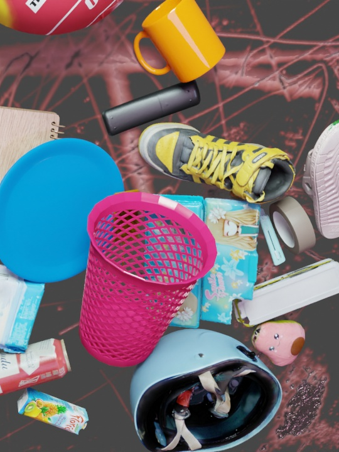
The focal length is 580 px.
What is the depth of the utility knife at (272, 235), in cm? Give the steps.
Edge pixels: (261, 209), (280, 264)
Physical span across the view ≈ 10.1 cm
Span in pixels = √((280 - 261)² + (264 - 209)²) = 58 px
Distance = focal length · physical span / span in pixels = 580 · 10.1 / 58 = 101.0 cm
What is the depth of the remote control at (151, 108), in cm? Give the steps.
Edge pixels: (104, 124), (198, 89)
Physical span across the view ≈ 15.0 cm
Span in pixels = √((198 - 104)² + (124 - 89)²) = 100 px
Distance = focal length · physical span / span in pixels = 580 · 15.0 / 100 = 87.0 cm
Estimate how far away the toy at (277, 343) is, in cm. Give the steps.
Edge pixels: (251, 340), (305, 340)
Physical span across the view ≈ 10.0 cm
Span in pixels = 305 - 251 = 54 px
Distance = focal length · physical span / span in pixels = 580 · 10.0 / 54 = 107.4 cm
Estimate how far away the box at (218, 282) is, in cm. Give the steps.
Edge pixels: (197, 196), (197, 327)
Physical span across the view ≈ 21.3 cm
Span in pixels = 327 - 196 = 131 px
Distance = focal length · physical span / span in pixels = 580 · 21.3 / 131 = 94.3 cm
